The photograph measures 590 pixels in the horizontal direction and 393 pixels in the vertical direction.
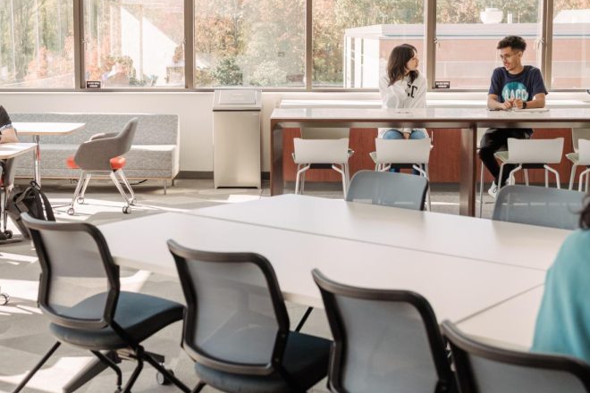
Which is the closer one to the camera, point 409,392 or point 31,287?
point 409,392

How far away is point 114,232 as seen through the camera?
4.00 meters

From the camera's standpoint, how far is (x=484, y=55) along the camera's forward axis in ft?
35.3

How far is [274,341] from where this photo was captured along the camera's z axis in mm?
3142

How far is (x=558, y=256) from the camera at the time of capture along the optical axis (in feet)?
8.16

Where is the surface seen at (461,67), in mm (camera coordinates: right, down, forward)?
(1953, -1521, 10759)

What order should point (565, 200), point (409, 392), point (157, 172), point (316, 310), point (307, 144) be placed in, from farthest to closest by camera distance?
point (157, 172) > point (307, 144) > point (316, 310) > point (565, 200) > point (409, 392)

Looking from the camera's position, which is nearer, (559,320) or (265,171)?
(559,320)

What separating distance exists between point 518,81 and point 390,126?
140 cm

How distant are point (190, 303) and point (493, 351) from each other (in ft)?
4.55

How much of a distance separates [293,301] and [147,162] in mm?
7069

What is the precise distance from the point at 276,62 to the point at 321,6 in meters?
0.84

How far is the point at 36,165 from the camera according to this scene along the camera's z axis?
789cm

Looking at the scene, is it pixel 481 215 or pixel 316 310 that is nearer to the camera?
pixel 316 310

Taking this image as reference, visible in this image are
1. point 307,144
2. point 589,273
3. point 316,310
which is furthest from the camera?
point 307,144

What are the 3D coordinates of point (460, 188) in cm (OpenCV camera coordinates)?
(142, -7, 790)

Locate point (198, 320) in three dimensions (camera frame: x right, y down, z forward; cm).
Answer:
(-35, 45, 333)

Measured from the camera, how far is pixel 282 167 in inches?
292

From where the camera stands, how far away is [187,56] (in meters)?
10.9

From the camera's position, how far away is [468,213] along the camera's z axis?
7737 millimetres

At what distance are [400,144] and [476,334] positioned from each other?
15.1ft

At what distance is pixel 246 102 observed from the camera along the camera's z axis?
1027 cm

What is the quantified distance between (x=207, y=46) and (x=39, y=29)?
208cm
